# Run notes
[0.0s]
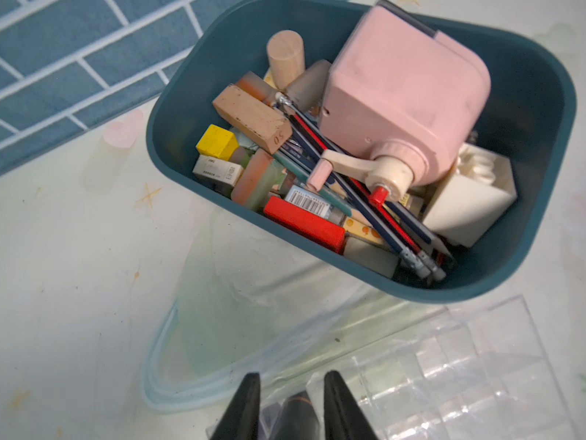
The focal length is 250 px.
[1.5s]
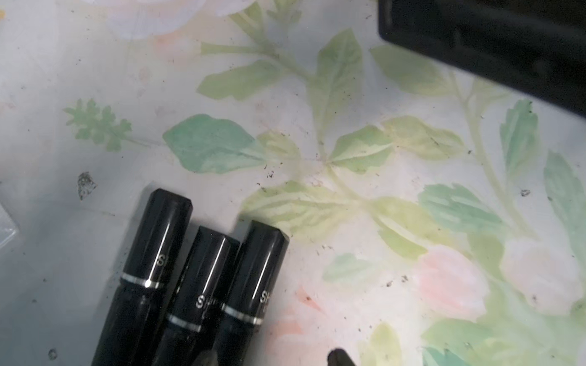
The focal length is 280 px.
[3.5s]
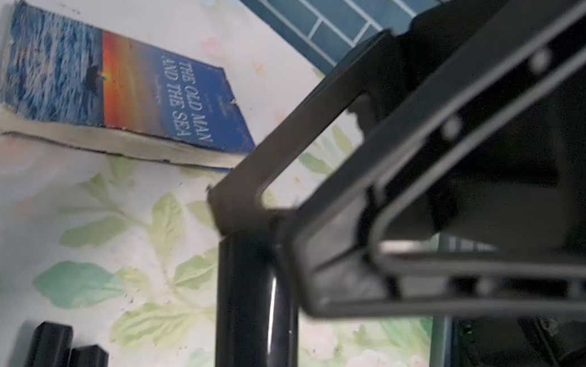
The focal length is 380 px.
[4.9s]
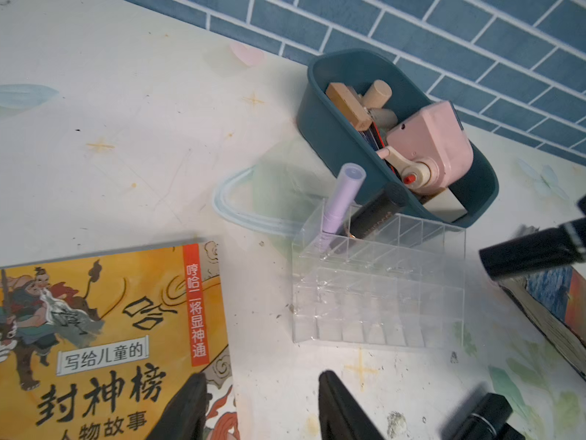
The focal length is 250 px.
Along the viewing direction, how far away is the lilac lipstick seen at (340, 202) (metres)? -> 0.196m
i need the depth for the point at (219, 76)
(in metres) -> 0.335m
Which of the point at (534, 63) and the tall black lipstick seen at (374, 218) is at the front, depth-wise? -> The tall black lipstick seen at (374, 218)
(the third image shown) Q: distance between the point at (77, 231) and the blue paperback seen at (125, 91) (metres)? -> 0.122m
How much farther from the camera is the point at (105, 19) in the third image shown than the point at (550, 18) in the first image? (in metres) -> 0.143m
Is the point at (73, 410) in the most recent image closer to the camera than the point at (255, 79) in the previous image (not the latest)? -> Yep
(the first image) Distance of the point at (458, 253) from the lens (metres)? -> 0.156m
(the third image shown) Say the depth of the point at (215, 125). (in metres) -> 0.343m
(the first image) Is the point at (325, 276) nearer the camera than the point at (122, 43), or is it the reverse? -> The point at (325, 276)
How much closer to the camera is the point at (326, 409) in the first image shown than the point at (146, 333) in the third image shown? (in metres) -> 0.161m
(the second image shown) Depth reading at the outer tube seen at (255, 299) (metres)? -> 0.115m
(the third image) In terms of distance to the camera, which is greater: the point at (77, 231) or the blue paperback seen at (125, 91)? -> The blue paperback seen at (125, 91)
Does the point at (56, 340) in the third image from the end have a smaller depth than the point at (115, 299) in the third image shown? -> Yep
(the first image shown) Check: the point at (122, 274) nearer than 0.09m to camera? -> Nope
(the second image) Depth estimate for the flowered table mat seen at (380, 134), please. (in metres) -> 0.162m
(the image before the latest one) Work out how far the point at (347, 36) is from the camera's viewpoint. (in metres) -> 0.614m
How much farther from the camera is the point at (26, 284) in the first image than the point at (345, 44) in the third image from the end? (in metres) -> 0.066m
